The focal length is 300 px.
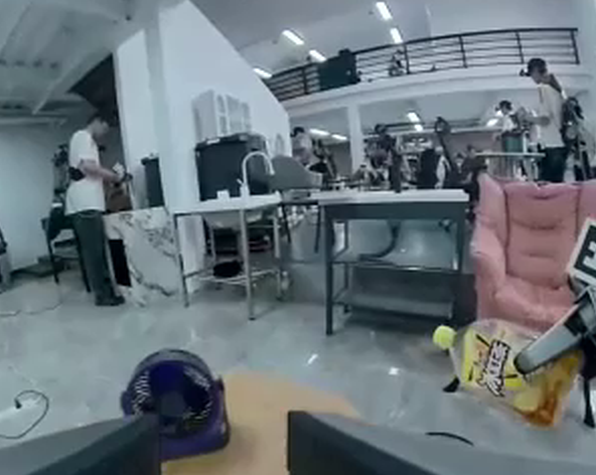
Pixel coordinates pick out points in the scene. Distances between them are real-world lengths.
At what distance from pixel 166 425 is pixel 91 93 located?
4830 millimetres

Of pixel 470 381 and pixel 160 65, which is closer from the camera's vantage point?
pixel 470 381

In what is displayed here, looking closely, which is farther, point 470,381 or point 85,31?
point 85,31

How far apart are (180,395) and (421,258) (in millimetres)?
1659

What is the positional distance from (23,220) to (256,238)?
407.7 centimetres

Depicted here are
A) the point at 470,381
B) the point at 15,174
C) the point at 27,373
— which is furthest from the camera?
the point at 15,174

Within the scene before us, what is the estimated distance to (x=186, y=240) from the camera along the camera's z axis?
2491mm

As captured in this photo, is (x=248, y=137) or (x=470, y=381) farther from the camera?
(x=248, y=137)

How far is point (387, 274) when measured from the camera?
79.84 inches

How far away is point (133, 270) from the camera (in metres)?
2.198

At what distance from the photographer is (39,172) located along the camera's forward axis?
3.819 m

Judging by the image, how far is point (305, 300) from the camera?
2300 mm

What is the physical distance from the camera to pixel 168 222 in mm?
2463

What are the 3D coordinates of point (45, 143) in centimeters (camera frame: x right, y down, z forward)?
(-405.2, -170.1, 387.0)

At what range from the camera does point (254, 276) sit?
214.1cm

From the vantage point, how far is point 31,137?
3.646 metres

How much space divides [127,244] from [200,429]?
213.6cm

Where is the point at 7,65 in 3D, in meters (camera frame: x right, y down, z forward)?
(-3.313, -2.256, 2.391)

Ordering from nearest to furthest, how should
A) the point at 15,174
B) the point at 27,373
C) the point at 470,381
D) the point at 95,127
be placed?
the point at 470,381 < the point at 27,373 < the point at 95,127 < the point at 15,174

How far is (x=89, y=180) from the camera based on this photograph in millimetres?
2122

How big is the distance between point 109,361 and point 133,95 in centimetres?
286.4

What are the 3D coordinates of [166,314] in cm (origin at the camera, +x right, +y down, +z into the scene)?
(-97.6, 58.4, 208.7)

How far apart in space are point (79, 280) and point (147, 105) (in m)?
2.313
